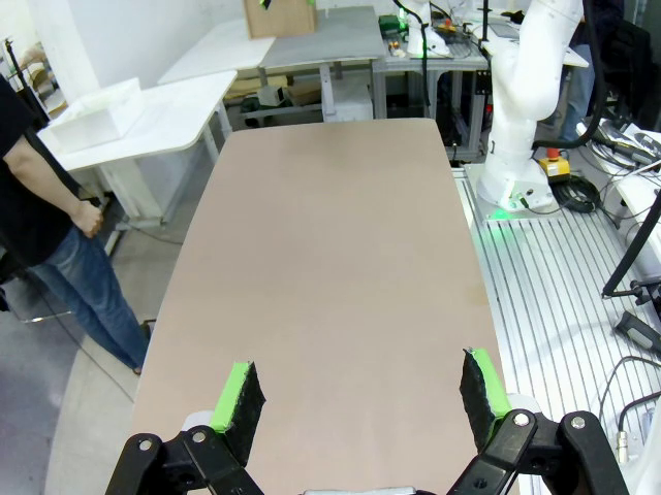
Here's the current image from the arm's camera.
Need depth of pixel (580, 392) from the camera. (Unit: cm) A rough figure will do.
59cm
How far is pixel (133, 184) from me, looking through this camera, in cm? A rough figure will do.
202cm
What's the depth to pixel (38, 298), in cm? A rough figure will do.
198cm
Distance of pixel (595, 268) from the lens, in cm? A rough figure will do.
77cm
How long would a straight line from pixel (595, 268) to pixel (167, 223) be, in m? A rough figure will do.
2.27m
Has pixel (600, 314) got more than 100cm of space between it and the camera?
nope
